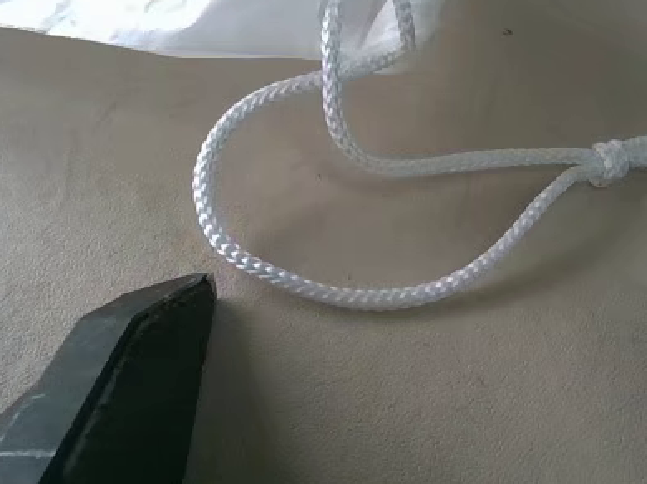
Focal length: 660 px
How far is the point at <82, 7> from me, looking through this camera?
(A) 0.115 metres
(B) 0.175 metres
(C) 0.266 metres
A
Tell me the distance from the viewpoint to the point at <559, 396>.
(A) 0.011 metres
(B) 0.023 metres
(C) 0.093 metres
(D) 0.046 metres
C
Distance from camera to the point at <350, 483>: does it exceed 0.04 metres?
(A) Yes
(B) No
A
